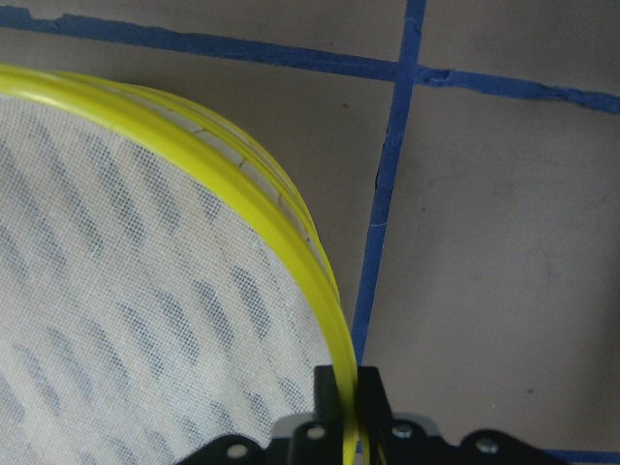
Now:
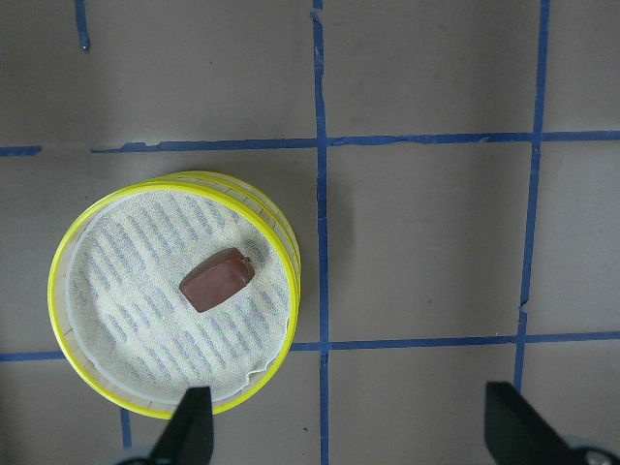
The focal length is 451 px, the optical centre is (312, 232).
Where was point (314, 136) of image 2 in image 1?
[393, 57]
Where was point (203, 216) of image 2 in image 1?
[125, 192]
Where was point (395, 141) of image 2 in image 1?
[547, 96]
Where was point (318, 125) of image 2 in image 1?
[406, 36]
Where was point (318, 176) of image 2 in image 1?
[385, 141]
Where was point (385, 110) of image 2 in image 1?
[541, 28]
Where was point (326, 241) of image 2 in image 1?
[377, 270]
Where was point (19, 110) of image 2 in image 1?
out of view
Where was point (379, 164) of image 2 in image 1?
[506, 135]
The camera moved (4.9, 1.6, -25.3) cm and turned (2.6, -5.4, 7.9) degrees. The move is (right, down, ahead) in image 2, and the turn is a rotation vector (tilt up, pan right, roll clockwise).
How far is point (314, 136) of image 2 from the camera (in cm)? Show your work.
In image 1: (393, 57)
Lens distortion: small
With the camera's turn undone = (393, 57) rotated by (-2.6, 5.4, -7.9) degrees = (412, 65)
Parallax in x = 412 - 314 = 98 px
Pixels from centre = 412 - 312 = 100 px
Depth = (focal length * move right - pixels from centre * move ahead) / parallax = (451 * 4.9 - 100 * (-25.3)) / 98 = (2209.9 - (-2530)) / 98 = 4739.9 / 98 = 48.4 cm
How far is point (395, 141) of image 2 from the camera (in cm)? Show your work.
In image 1: (547, 96)
Lens distortion: small
With the camera's turn undone = (547, 96) rotated by (-2.6, 5.4, -7.9) degrees = (579, 76)
Parallax in x = 579 - 395 = 184 px
Pixels from centre = 579 - 312 = 267 px
Depth = (focal length * move right - pixels from centre * move ahead) / parallax = (451 * 4.9 - 267 * (-25.3)) / 184 = (2209.9 - (-6755.1)) / 184 = 8965 / 184 = 48.7 cm
